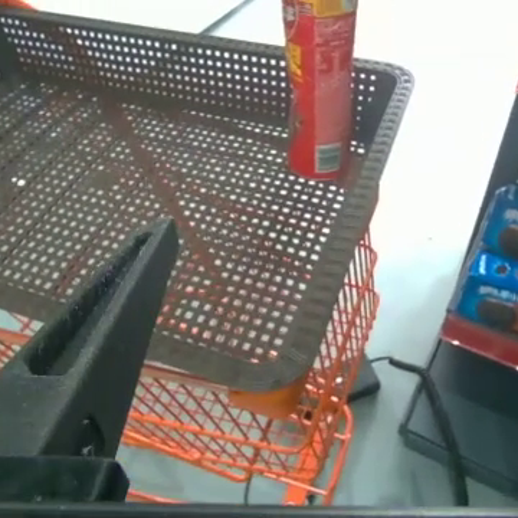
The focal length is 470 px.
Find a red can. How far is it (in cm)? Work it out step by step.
Location: (330, 135)
Edge pixels: (292, 89), (350, 89)
Size in pixels = 350 - 292 = 58 px
Actual size ~ 4.8 cm
Depth = focal length * actual size / size in pixels = 470 * 4.8 / 58 = 38.9 cm
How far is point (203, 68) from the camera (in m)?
0.52
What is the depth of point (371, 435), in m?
1.08
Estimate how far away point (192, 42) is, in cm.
51.1
